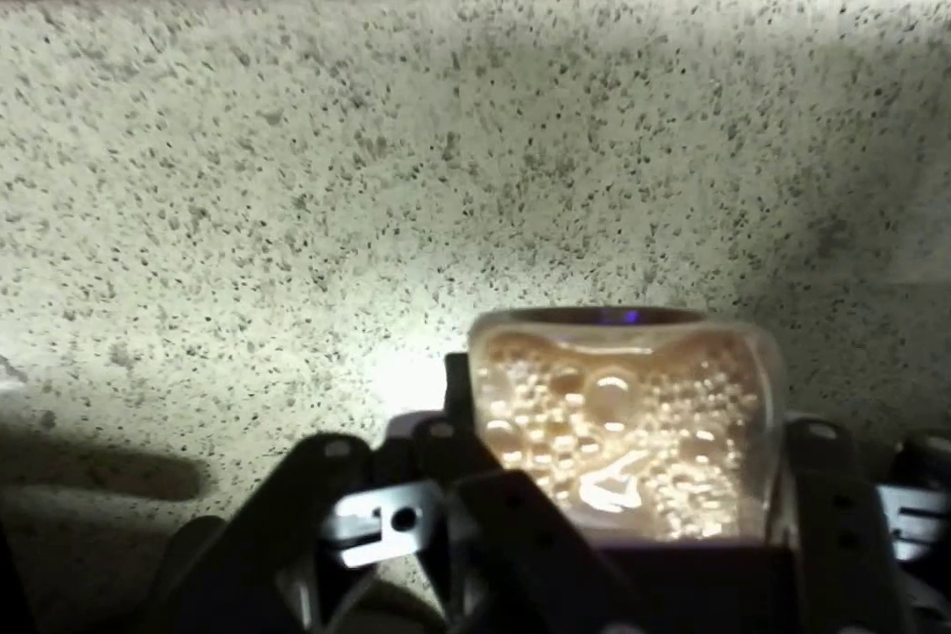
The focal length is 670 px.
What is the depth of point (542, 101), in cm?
30.0
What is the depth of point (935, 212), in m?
0.323
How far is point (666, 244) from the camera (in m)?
0.325
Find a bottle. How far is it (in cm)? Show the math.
Position in the image: (614, 412)
Edges: (476, 428), (782, 427)
Apparent size = √((782 - 476)² + (428 - 427)²) = 306 px
Real size ≈ 5.9 cm
Depth = focal length · real size / apparent size = 670 · 5.9 / 306 = 12.9 cm
